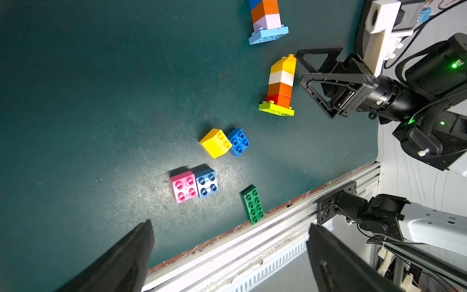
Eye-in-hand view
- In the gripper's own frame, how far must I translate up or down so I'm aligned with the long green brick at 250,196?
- 133 mm down.
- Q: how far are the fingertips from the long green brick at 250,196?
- Around 217 mm.
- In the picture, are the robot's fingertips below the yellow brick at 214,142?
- Yes.
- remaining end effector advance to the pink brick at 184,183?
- Around 118 mm.
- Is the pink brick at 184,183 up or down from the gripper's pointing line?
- Down.
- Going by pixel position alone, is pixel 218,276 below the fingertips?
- Yes.
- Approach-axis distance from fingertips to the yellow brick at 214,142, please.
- Around 149 mm.
